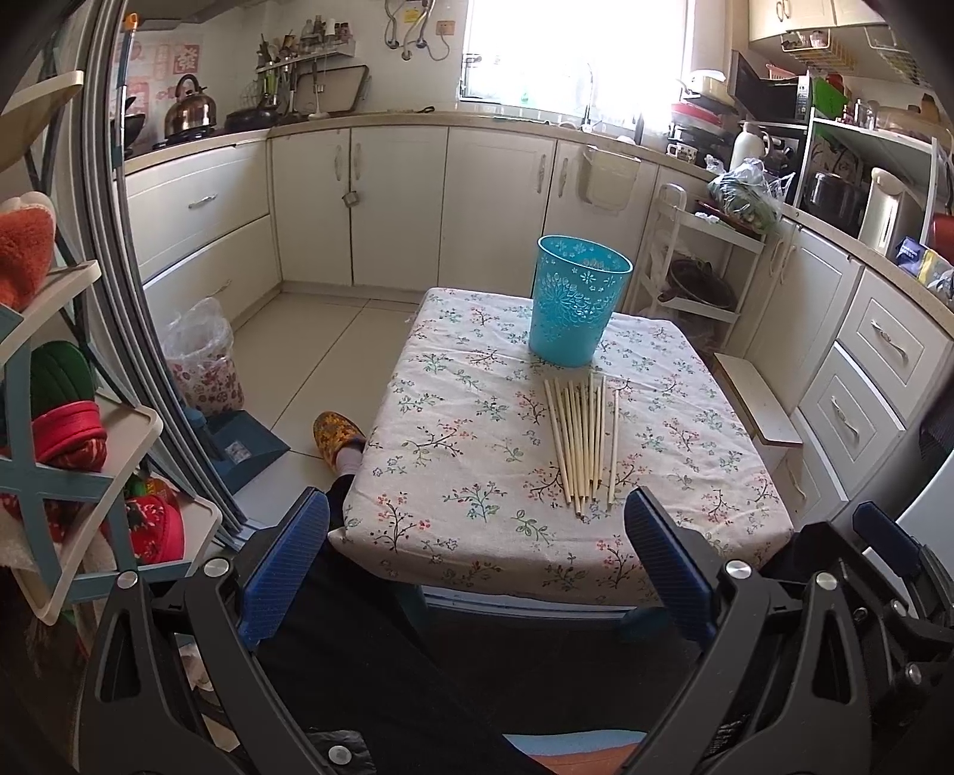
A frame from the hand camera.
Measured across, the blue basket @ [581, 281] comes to 4.3 inches.
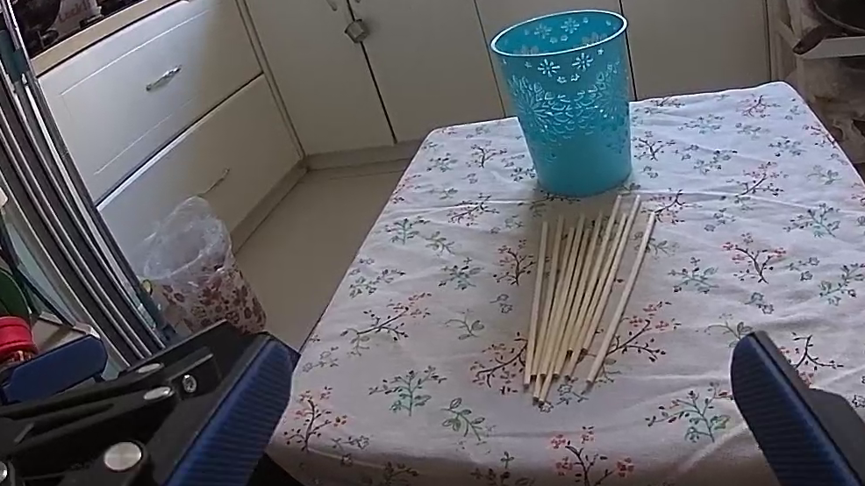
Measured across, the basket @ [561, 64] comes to 4.2 inches.
